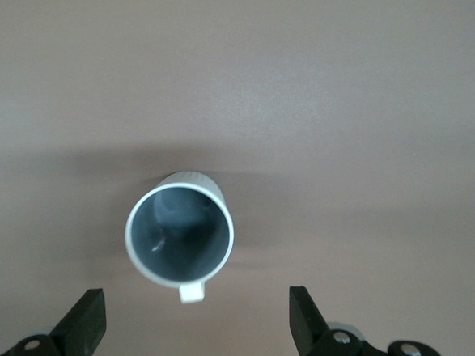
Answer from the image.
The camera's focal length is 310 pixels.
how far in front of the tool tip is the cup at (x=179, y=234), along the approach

Around 0.166m

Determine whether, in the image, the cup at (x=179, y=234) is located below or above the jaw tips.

Above

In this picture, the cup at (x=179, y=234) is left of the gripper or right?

Left

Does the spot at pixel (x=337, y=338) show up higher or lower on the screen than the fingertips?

Lower

